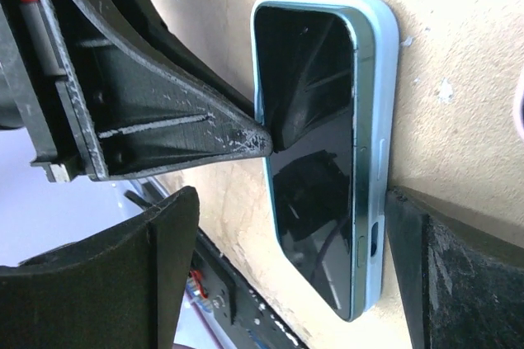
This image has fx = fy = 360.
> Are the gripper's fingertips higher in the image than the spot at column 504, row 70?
Nope.
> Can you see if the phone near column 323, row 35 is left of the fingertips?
nope
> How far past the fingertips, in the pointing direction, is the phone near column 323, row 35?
2.9 cm from the fingertips.
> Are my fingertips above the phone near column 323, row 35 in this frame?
Nope.
